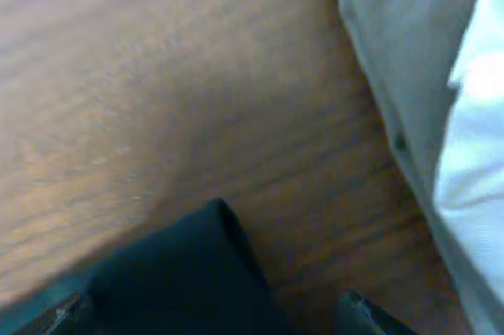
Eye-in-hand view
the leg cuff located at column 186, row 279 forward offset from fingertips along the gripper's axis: 0.6 in.
